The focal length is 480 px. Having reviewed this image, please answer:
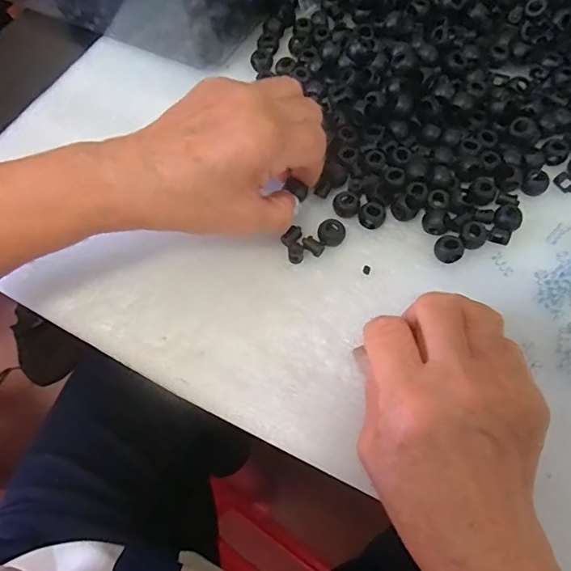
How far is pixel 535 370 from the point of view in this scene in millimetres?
272

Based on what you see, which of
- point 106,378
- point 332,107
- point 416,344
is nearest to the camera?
point 416,344

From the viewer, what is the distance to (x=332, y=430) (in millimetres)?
268

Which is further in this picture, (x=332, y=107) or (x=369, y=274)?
(x=332, y=107)

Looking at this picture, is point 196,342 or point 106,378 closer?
point 196,342

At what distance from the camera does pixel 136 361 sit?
29.4 cm

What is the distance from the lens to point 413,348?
0.740 ft

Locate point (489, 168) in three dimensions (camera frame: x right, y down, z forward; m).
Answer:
(0.138, -0.079, 0.326)

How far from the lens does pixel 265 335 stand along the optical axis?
29.4cm

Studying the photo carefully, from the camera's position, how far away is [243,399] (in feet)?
0.909

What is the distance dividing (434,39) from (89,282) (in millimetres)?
301

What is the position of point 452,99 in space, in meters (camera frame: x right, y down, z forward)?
(0.117, -0.131, 0.340)

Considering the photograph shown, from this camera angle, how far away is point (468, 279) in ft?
0.996

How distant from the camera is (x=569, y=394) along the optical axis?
26.7cm

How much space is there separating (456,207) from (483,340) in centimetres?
11.4

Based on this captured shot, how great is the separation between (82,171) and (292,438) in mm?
178

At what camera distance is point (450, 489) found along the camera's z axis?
0.660 feet

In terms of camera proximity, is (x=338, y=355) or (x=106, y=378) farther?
(x=106, y=378)

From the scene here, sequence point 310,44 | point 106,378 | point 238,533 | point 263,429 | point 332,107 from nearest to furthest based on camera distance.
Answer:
point 263,429, point 332,107, point 310,44, point 106,378, point 238,533

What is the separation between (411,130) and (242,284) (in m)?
0.161

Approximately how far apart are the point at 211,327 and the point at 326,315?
0.072 metres

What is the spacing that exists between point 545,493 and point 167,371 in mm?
216

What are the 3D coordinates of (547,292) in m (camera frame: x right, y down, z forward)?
(0.160, 0.004, 0.294)
